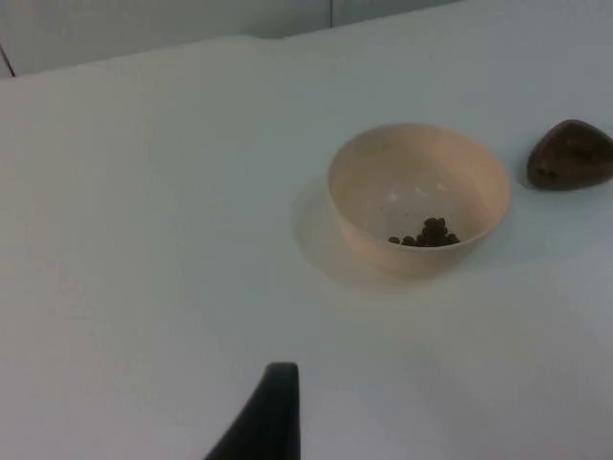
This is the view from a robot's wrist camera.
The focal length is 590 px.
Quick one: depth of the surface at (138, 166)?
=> around 58.8 cm
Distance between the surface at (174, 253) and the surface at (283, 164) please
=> around 14.7 cm
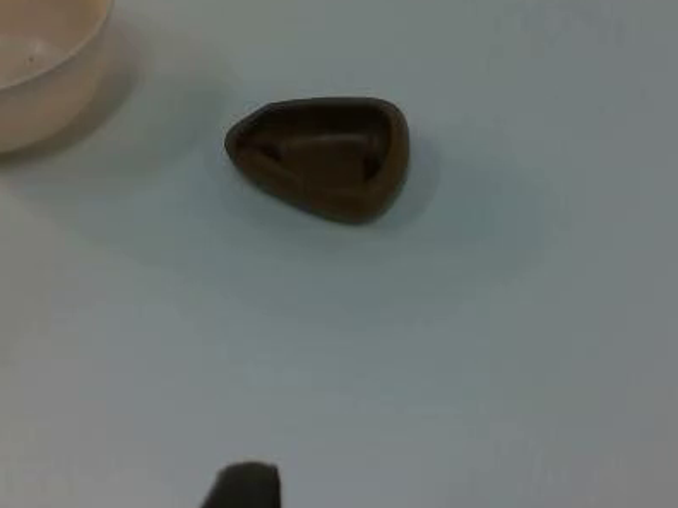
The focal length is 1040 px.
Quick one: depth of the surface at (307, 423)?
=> around 44.3 cm
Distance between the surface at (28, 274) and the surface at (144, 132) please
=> around 10.9 cm
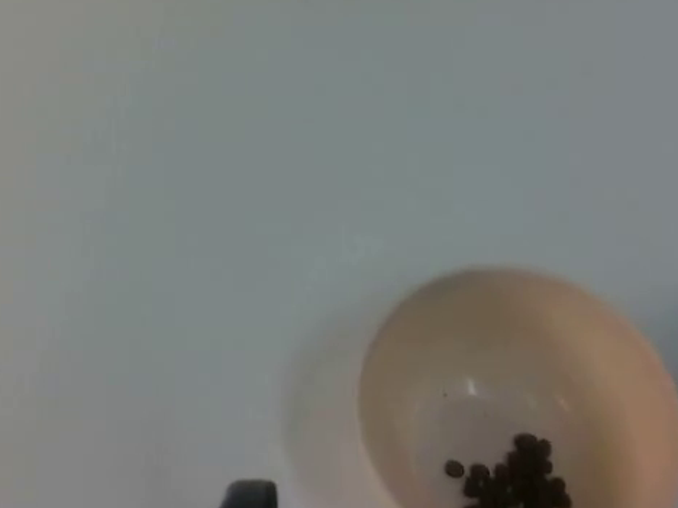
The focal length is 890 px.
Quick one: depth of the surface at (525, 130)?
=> around 56.8 cm
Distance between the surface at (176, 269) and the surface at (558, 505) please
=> around 23.2 cm
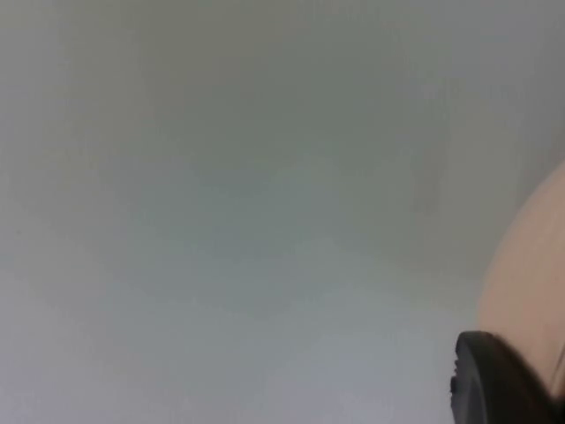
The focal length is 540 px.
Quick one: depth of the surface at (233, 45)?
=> around 22.5 cm
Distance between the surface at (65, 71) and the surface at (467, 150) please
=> around 17.1 cm
